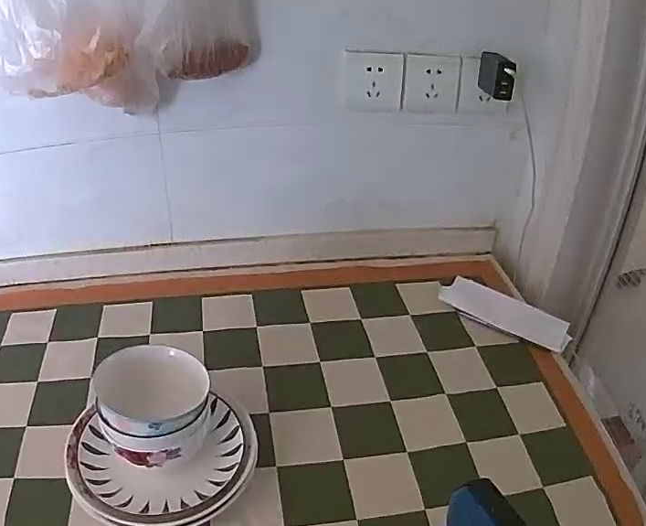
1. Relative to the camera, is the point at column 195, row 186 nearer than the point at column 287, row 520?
Nope
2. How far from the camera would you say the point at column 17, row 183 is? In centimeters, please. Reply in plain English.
The camera sees the point at column 17, row 183 at a depth of 77 centimetres.
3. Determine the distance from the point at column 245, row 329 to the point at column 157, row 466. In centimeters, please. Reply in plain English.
The point at column 245, row 329 and the point at column 157, row 466 sit about 27 centimetres from each other.
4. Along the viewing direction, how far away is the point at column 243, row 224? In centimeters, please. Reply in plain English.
The image puts the point at column 243, row 224 at a depth of 89 centimetres.
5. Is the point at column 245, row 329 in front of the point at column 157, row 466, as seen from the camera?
Nope
